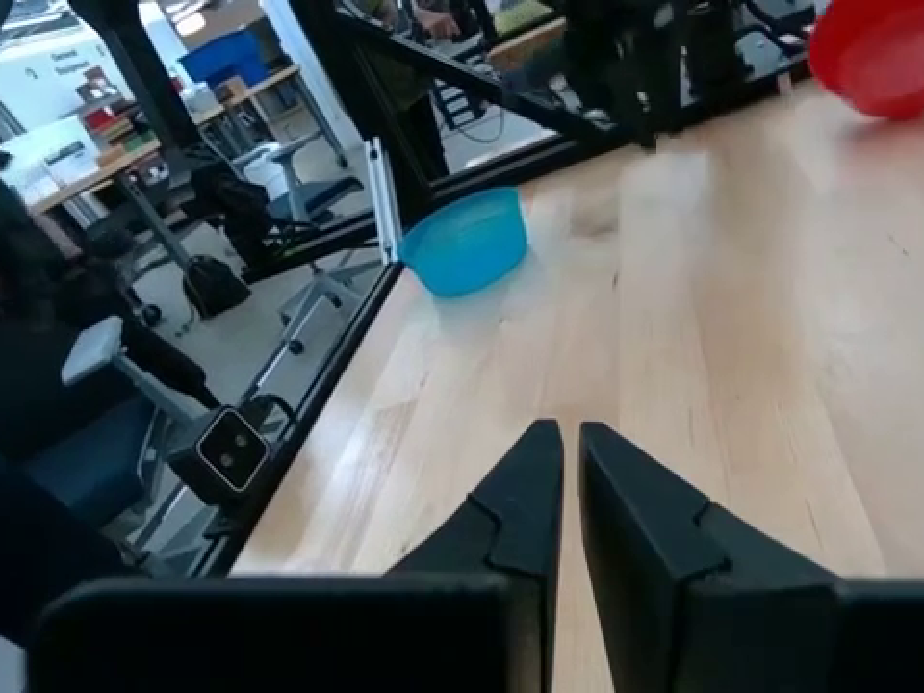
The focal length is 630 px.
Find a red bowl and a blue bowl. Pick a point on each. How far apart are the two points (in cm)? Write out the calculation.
Red bowl: at (896, 49), depth ≈ 44.4 cm
Blue bowl: at (464, 247), depth ≈ 51.3 cm
Offset across the image ≈ 34.1 cm
Depth offset = 51.3 − 44.4 = 6.9 cm
Straight-line distance = √(offset across the image² + depth offset²) = √(34.1² + 6.9²) = 34.8 cm
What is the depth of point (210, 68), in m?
4.399
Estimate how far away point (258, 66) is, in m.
4.520
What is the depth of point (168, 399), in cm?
156.3
